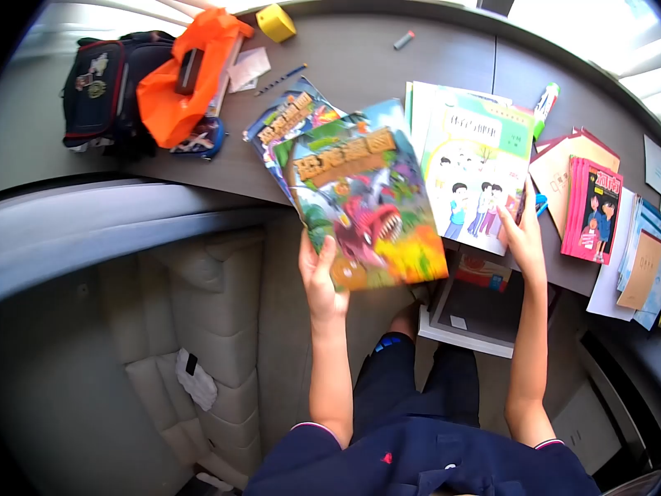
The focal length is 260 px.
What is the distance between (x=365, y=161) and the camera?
0.292m

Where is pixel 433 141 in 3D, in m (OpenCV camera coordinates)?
(0.167, -0.178, 0.369)

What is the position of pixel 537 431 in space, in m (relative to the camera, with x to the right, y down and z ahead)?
(0.294, 0.265, 0.198)

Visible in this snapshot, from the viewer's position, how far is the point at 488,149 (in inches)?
13.44

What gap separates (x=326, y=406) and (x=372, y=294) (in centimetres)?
83.1

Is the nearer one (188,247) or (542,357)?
(542,357)

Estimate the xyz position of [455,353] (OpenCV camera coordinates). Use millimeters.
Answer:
(359, 304, 626)

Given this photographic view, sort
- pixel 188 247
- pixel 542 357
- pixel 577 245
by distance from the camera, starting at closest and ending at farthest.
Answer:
pixel 542 357
pixel 577 245
pixel 188 247

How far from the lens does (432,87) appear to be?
343 mm

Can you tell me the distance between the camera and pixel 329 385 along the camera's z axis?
0.377 meters

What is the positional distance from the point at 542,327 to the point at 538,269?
9.4cm

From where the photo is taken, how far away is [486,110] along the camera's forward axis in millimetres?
323

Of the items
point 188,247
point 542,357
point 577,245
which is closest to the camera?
point 542,357

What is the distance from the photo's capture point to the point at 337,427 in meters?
0.359

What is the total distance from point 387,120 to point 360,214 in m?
0.124

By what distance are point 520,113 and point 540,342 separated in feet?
1.266

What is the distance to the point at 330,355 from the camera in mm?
374

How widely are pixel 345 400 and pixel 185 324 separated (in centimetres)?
149.9

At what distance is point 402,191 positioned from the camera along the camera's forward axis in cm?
29.0

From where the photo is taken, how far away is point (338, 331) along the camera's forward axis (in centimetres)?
38.2

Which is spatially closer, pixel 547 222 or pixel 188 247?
pixel 547 222

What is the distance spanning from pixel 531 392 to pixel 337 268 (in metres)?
0.383

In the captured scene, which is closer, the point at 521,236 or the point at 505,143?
the point at 521,236
